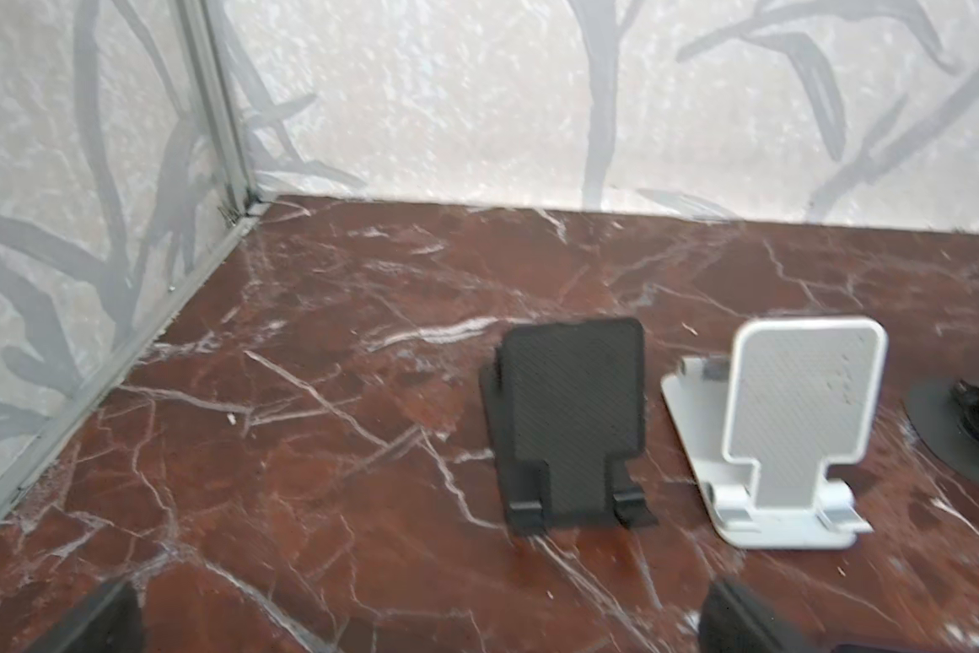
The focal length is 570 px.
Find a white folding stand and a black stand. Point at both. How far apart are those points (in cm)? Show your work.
White folding stand: pixel (770, 411), depth ≈ 26.7 cm
Black stand: pixel (562, 380), depth ≈ 27.3 cm
Difference across the image ≈ 9.8 cm
Depth difference = 27.3 - 26.7 = 0.6 cm
Distance = √(difference across the image² + depth difference²) = √(9.8² + 0.6²) = 9.8 cm
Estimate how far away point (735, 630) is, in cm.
8.4
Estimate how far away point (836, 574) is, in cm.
27.0
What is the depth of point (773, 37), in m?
0.475
